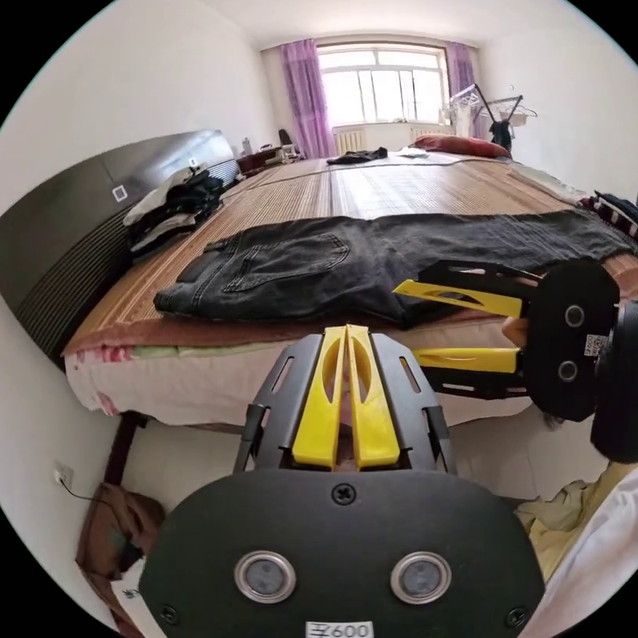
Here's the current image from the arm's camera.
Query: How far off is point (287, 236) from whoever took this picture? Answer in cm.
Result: It's 67 cm away.
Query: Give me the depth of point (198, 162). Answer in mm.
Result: Roughly 2125 mm.
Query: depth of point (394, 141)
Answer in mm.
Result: Approximately 4662 mm.
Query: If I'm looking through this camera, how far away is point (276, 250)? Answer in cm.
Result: Around 62 cm.
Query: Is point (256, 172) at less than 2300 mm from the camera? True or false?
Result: False
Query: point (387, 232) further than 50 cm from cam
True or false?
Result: True
